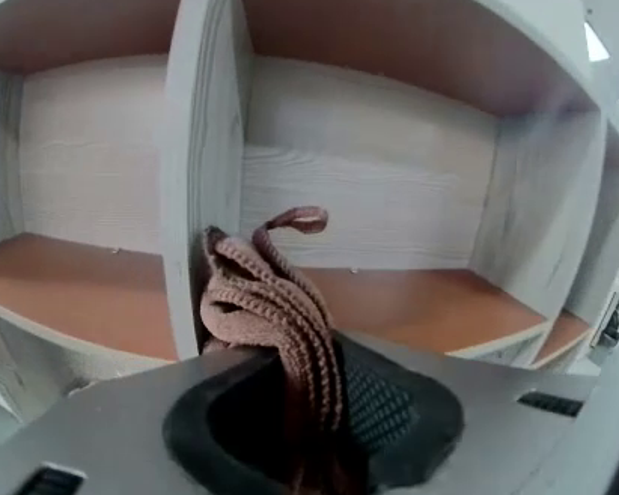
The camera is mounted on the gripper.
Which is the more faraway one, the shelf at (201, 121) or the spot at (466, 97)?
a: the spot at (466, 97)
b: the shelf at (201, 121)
a
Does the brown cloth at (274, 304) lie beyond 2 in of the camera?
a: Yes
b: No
a
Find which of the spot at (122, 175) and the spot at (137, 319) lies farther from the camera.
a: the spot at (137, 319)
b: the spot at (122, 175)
b
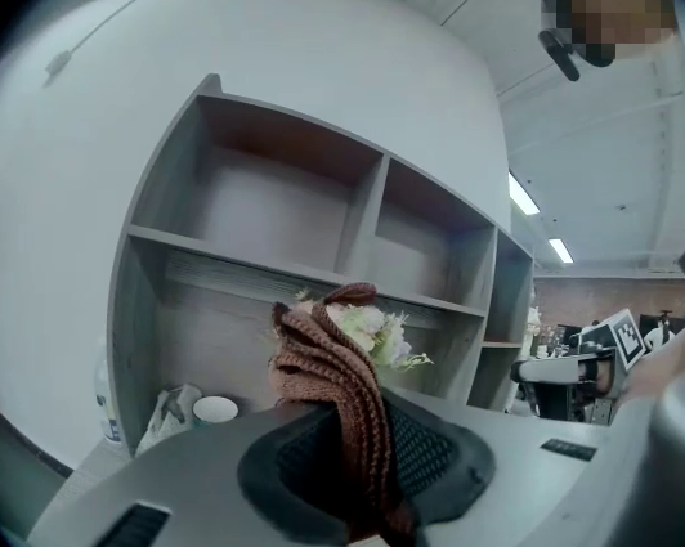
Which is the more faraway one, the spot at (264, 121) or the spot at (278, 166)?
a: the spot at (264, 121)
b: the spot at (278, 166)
b
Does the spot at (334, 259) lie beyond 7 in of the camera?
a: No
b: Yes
b
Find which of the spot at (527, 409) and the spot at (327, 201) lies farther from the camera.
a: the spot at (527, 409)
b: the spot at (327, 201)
a
